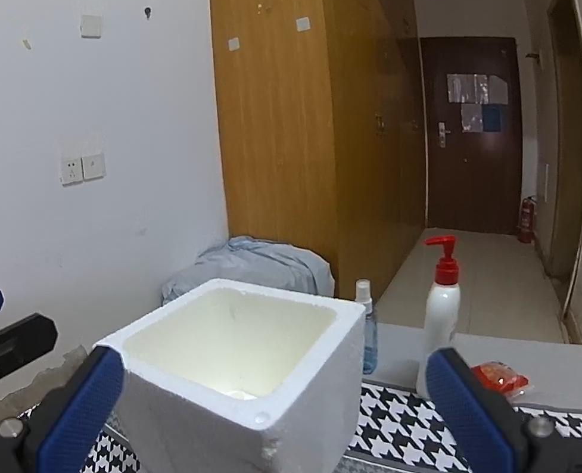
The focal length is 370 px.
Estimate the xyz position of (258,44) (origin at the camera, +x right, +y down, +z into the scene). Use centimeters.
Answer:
(-13.6, -86.5, 147.9)

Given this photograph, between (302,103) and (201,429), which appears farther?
(302,103)

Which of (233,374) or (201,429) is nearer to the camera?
(201,429)

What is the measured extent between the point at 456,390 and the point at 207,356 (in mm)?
334

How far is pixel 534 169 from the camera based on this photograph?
3.08 meters

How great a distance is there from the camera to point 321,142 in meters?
1.49

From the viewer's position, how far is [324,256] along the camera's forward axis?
5.347ft

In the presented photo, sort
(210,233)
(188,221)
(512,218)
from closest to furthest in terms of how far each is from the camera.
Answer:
(188,221) < (210,233) < (512,218)

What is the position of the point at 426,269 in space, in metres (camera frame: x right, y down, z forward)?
(1.064, 0.254, 2.715)

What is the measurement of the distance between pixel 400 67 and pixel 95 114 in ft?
7.47

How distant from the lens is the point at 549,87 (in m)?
2.24

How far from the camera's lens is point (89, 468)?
0.980 ft

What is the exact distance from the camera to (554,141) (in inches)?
87.87

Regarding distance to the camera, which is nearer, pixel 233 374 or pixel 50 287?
pixel 233 374

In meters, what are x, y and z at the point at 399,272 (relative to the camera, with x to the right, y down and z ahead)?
(0.827, 0.271, 2.691)

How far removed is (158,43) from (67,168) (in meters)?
0.66

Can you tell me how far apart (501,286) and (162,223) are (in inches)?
88.17

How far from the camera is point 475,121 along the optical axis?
3.27 meters

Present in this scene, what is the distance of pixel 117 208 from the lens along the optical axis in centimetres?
125.3

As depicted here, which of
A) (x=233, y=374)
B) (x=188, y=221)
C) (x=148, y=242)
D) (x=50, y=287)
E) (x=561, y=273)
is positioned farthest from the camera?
(x=561, y=273)

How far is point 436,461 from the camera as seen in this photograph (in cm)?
30.5

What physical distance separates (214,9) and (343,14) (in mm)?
629

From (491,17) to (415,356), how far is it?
387.0 centimetres
